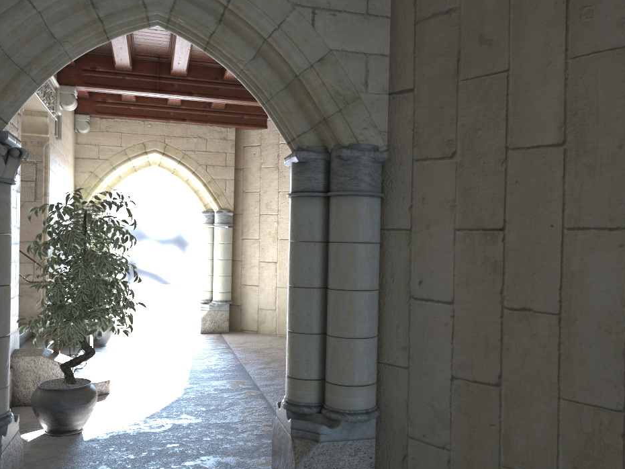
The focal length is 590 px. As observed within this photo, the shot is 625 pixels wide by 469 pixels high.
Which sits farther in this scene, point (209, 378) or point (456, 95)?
point (209, 378)

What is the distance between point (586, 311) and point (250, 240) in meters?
6.67

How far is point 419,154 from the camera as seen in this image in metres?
2.89

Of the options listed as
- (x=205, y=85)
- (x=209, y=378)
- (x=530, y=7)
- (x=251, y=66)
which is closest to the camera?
(x=530, y=7)

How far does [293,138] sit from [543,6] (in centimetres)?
127

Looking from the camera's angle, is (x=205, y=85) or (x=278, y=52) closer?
(x=278, y=52)

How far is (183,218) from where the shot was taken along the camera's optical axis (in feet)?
33.5

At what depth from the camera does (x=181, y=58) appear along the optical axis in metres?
6.15

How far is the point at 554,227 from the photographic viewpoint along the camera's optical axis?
239 cm

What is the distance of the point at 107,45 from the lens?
6.31 m

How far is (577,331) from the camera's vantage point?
7.55 feet

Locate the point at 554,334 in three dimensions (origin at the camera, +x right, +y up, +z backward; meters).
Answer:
(0.98, -0.40, -2.37)

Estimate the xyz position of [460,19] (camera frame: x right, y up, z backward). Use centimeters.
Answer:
(68, 98, -275)

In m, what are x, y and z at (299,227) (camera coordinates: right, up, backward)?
(-0.06, 0.03, -3.01)

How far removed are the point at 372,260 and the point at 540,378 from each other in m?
0.93

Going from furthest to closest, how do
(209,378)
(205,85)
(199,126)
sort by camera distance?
(199,126) → (205,85) → (209,378)

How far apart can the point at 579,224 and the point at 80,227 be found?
2.91m

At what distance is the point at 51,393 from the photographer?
3.76 meters

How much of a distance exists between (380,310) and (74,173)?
6.23 m

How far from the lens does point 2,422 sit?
265 cm

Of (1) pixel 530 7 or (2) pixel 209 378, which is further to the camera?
(2) pixel 209 378

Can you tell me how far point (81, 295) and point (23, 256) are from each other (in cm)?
266

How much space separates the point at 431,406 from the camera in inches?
109
